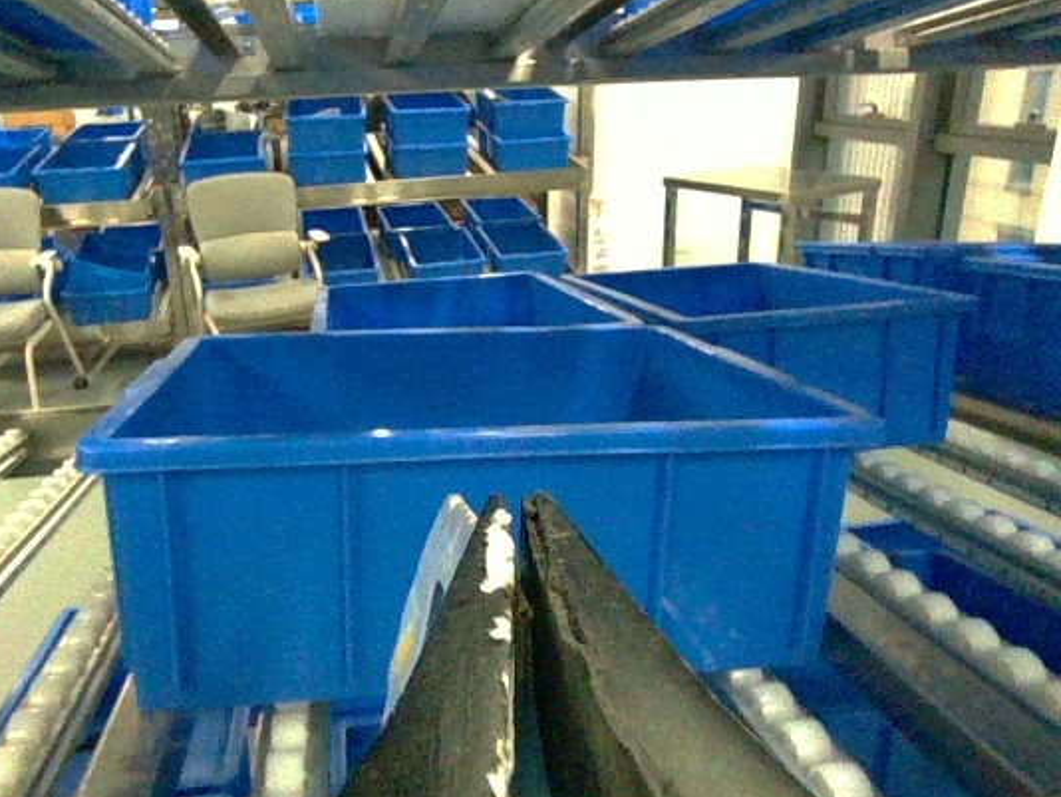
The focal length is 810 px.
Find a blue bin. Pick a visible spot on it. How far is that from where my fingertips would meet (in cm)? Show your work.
Where the fingertips would meet: pixel (514, 521), depth ≈ 10.0 cm
Blue bin: pixel (869, 340), depth ≈ 84.4 cm
Forward = object depth − fingertip depth = 84.4 − 10.0 = 74.4 cm
Right of the fingertips ≈ 43.9 cm
Down from the fingertips ≈ -2.1 cm
Distance = √(forward² + right² + down²) = √(74.4² + 43.9² + (-2.1)²) = 86.4 cm
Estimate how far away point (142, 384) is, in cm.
57.2
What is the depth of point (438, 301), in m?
1.167
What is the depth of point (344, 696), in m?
0.482
